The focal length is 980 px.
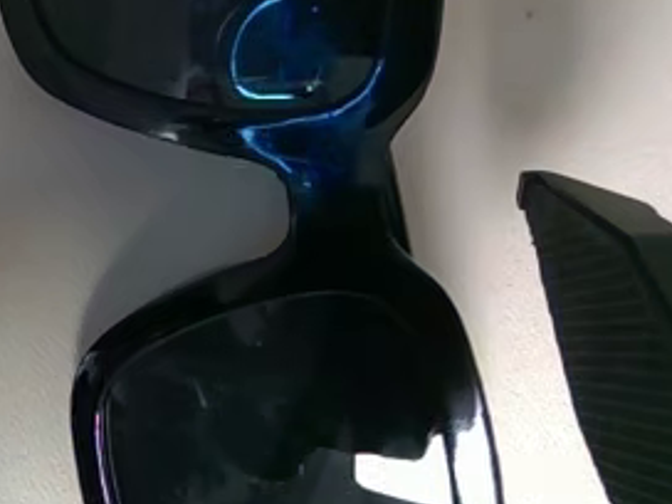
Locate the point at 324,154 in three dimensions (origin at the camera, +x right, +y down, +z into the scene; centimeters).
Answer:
(-0.1, -1.2, 11.4)

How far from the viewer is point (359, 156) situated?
11.5cm

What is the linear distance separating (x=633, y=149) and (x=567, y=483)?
0.168ft

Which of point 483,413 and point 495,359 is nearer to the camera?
point 483,413

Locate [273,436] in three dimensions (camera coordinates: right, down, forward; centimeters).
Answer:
(-0.8, 2.2, 12.2)

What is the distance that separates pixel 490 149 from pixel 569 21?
2.1 centimetres

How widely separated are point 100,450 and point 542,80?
0.079 m

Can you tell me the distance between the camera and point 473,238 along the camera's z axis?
143 mm

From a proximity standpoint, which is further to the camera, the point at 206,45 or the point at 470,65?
the point at 470,65

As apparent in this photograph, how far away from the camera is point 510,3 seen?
0.137 m

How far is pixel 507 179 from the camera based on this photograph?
14.3cm

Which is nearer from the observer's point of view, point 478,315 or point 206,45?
point 206,45

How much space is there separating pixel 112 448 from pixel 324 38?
5.8cm

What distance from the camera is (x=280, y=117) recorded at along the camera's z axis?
4.42 inches

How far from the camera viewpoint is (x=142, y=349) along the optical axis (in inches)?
4.73

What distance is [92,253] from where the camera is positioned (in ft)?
0.410

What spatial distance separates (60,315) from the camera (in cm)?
12.5

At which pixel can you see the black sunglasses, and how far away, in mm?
(238, 77), 111 mm
